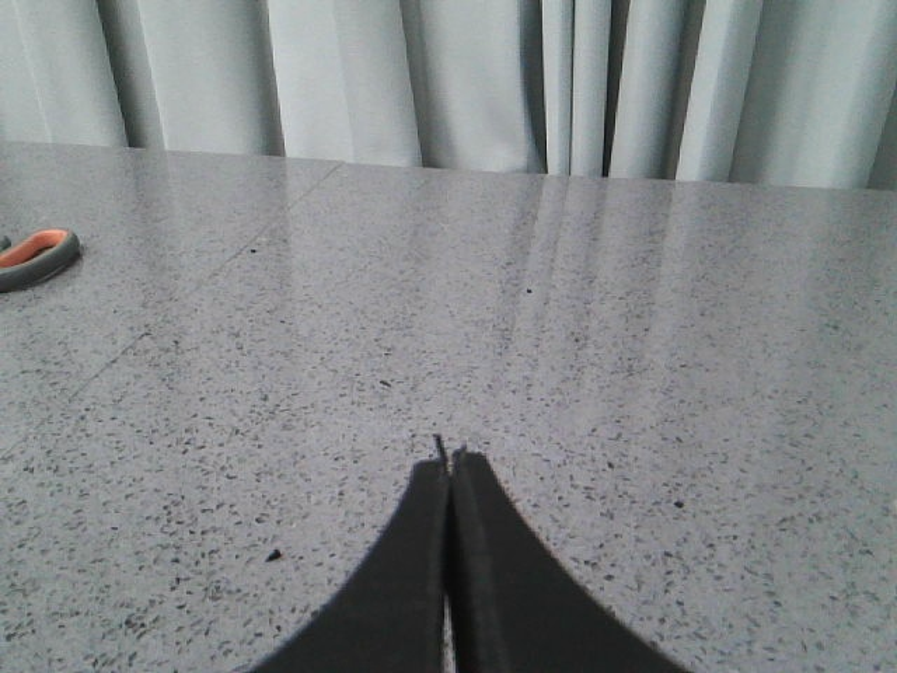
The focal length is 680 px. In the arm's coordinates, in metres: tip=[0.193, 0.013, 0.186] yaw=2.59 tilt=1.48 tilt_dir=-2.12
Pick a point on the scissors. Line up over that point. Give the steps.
Scissors: at (48, 251)
Spot straight below the gripper: below the picture
Offset right in the picture: about -0.228 m
Offset up in the picture: about 0.286 m
Picture right, in the arm's axes = (cos(yaw), sin(yaw)) = (cos(2.59), sin(2.59)) = (-0.852, 0.524)
Picture up, in the arm's axes = (-sin(yaw), cos(yaw)) = (-0.524, -0.852)
Move = offset right * picture right + offset up * picture up = -0.228 * (-0.852, 0.524) + 0.286 * (-0.524, -0.852) = (0.044, -0.363) m
Target = tip + move = (0.193, 0.013) + (0.044, -0.363) = (0.237, -0.350) m
Length of the move = sqrt(0.044^2 + (-0.363)^2) = 0.366 m
Lined up to begin with (within 0.02 m)? 0.366 >= 0.02, so no
